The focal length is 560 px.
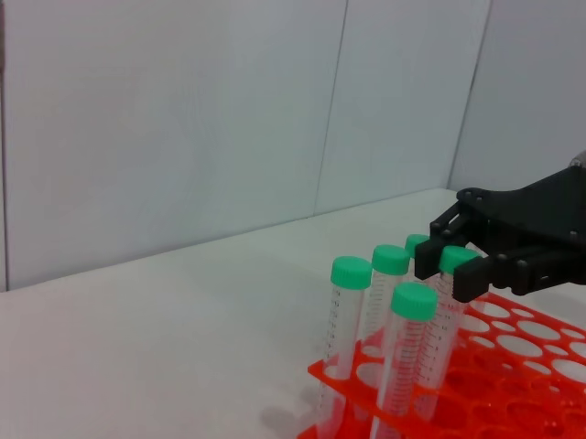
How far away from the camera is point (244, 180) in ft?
2.015

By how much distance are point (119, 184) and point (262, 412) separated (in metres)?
0.251

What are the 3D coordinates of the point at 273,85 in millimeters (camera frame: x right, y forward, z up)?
(-14, 596, 146)

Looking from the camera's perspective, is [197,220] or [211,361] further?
[197,220]

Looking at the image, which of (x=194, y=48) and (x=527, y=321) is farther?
(x=194, y=48)

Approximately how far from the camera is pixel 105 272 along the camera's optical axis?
0.501m

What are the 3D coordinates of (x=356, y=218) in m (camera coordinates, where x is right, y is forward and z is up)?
(0.095, 0.756, 0.005)

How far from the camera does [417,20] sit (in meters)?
0.756

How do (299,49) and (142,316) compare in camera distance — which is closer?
(142,316)

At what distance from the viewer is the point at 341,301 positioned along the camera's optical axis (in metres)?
0.290

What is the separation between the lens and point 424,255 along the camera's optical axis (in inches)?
12.45

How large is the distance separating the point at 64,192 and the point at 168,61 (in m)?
0.143

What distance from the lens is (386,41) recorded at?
2.363 feet

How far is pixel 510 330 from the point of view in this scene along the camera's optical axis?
15.48 inches

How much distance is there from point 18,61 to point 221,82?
7.53 inches

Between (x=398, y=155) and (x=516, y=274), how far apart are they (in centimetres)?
58.1

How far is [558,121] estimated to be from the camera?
2.884 feet
